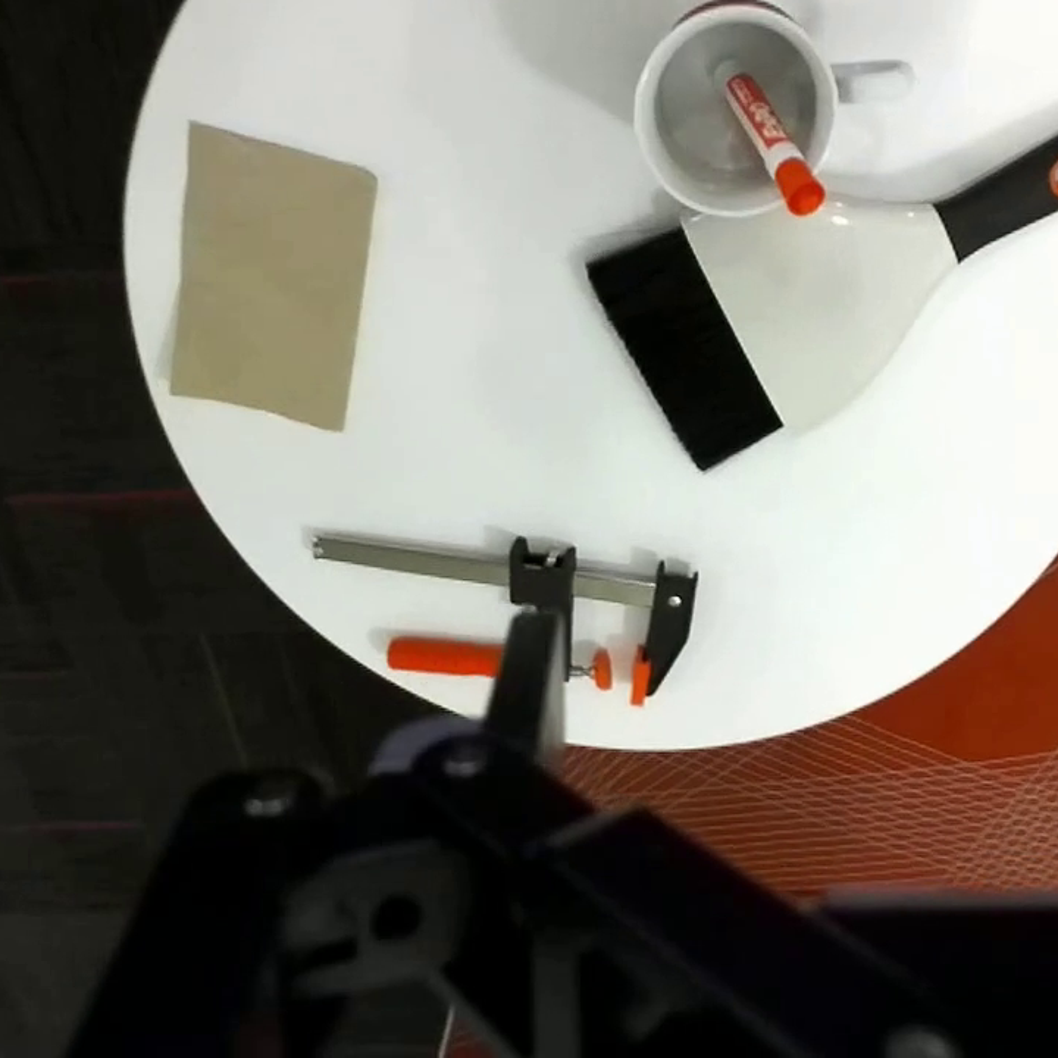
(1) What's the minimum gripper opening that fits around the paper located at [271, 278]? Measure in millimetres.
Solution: 104 mm.
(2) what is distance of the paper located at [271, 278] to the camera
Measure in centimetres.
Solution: 62.3 cm.
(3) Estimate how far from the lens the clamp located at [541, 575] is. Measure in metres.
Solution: 0.696 m.
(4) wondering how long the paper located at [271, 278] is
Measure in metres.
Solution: 0.156 m.
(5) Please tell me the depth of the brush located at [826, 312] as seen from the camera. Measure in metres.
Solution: 0.605 m.
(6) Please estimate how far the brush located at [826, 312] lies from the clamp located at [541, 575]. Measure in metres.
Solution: 0.244 m.
